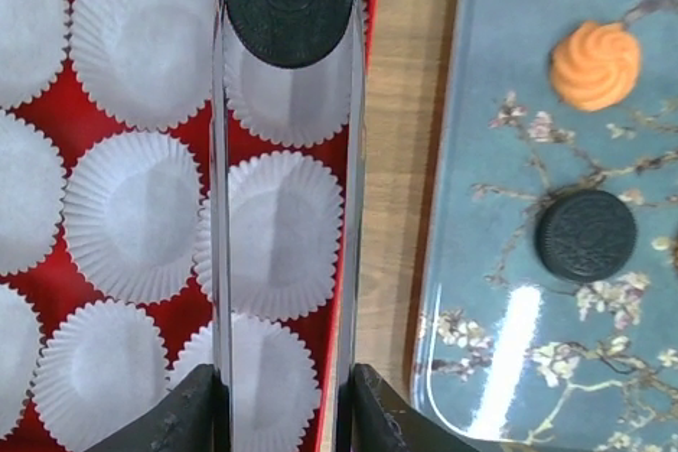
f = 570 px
the black cookie located at 584,234 width ... 46 mm
distance camera to the black cookie located at 584,234 ... 274 mm
